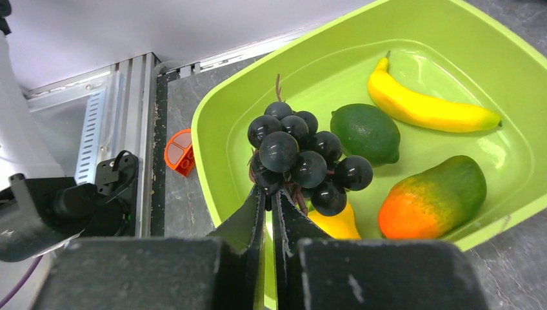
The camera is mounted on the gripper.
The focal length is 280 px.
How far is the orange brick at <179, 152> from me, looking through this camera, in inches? 15.1
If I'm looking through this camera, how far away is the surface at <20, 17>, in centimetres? 42.9
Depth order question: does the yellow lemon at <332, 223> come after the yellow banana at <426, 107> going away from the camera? No
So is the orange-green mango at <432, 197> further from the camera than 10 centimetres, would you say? Yes
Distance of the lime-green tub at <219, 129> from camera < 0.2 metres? No
